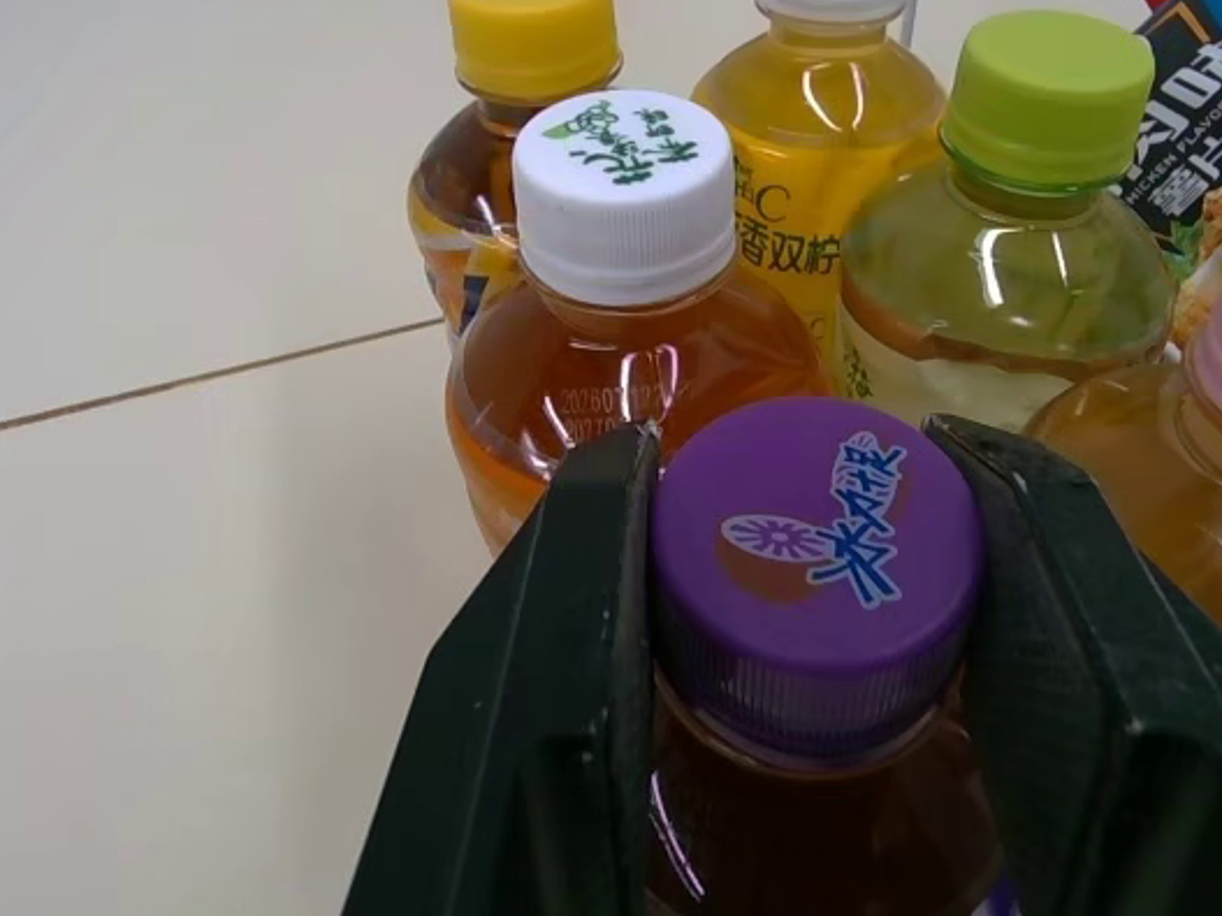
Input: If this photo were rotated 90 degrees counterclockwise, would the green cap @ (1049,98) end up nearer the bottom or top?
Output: top
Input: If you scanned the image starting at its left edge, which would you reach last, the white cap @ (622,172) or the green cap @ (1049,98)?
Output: the green cap
